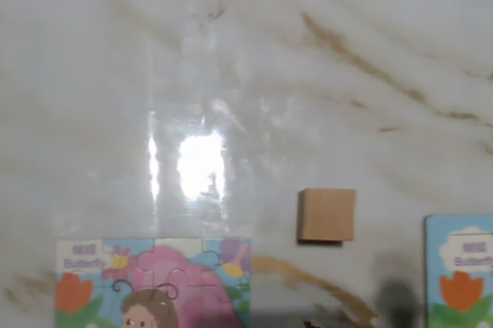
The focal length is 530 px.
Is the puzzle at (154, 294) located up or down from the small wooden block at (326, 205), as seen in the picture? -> down
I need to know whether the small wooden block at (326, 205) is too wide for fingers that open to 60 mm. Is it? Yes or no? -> no
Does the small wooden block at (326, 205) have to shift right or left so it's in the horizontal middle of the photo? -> left
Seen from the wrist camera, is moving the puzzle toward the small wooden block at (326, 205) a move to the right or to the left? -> right
